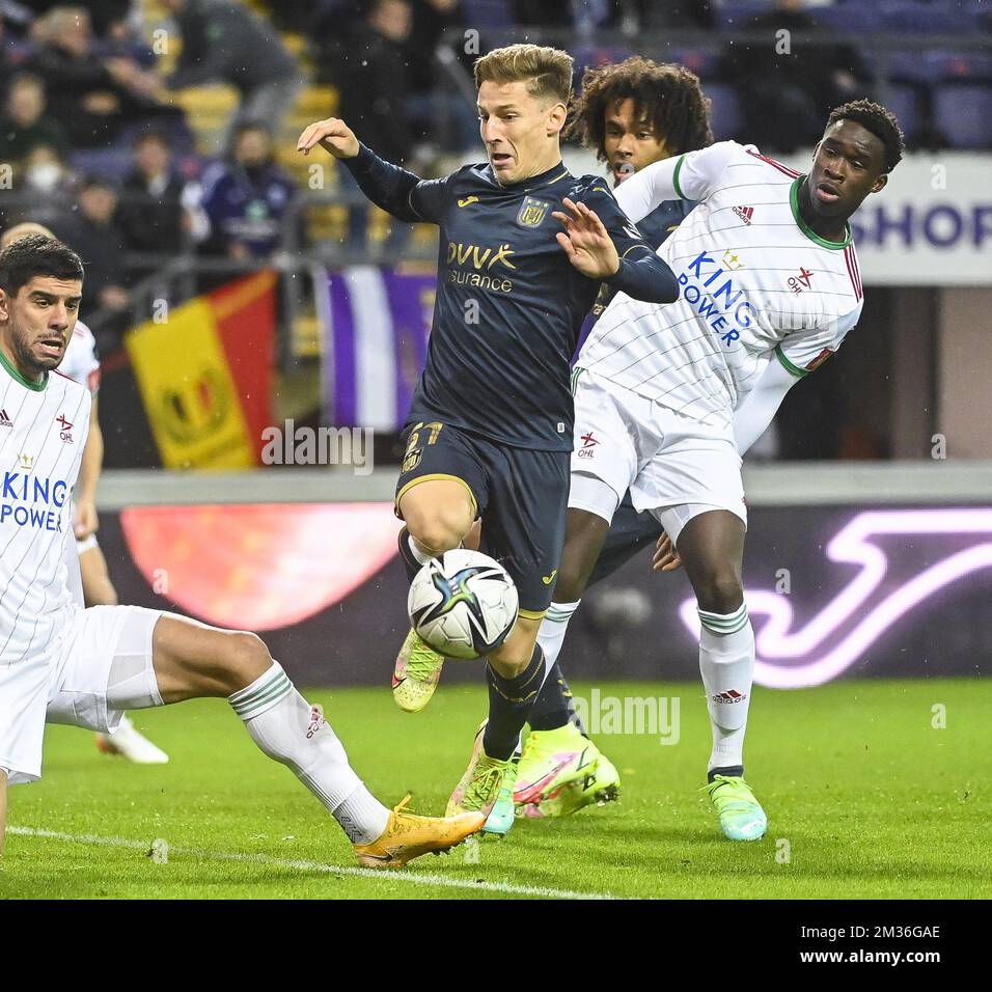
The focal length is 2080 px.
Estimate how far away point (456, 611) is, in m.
5.57
